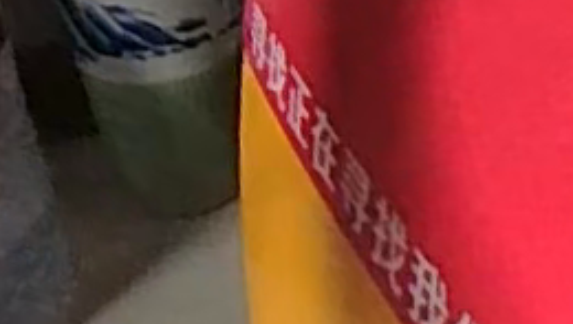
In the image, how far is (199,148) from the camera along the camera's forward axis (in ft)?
3.532

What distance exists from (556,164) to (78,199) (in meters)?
0.651

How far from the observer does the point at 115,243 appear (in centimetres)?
112.4

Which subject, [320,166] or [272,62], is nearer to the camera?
[320,166]

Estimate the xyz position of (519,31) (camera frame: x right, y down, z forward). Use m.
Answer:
(0.096, -0.053, 0.547)

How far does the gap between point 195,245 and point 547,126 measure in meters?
0.537

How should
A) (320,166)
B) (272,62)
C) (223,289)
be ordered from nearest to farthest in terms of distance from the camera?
(320,166) < (272,62) < (223,289)

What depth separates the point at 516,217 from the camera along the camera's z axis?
60.6 centimetres

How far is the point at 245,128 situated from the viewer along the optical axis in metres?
1.032

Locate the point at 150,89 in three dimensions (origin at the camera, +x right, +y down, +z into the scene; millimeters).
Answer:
(-106, -57, 1045)

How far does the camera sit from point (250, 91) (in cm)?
101.4

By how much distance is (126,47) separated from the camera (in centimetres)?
102.3

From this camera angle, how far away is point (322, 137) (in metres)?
0.724

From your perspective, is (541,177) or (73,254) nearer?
(541,177)

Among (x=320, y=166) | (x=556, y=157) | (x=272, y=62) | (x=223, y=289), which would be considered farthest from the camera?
(x=223, y=289)

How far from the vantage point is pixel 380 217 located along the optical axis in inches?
25.77

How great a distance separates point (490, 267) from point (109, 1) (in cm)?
47.0

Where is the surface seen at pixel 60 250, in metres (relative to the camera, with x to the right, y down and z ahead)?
(-0.180, 0.070, 1.072)

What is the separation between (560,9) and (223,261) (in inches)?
21.83

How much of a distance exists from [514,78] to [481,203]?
0.078m

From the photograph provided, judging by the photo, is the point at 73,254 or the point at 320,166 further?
the point at 73,254

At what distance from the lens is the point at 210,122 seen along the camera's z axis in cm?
105.7

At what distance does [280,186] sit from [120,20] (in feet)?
0.583
